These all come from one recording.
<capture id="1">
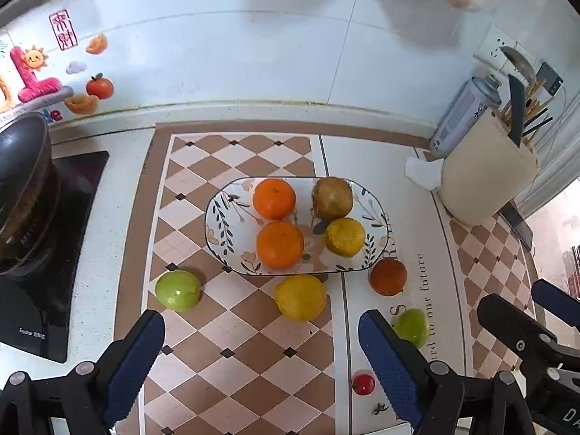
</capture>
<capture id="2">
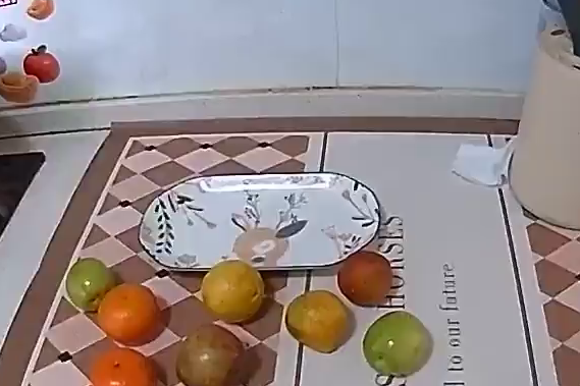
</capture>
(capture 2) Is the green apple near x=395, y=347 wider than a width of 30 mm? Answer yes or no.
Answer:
Yes.
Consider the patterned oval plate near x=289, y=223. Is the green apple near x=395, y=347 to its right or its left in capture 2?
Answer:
Right.
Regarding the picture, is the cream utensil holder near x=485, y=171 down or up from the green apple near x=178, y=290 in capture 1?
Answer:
Up.
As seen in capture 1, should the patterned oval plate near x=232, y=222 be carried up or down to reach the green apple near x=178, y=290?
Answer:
Down.
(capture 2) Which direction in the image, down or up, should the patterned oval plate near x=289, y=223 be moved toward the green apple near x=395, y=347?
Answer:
Down.
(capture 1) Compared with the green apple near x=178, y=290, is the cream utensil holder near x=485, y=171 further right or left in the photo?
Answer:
Right.
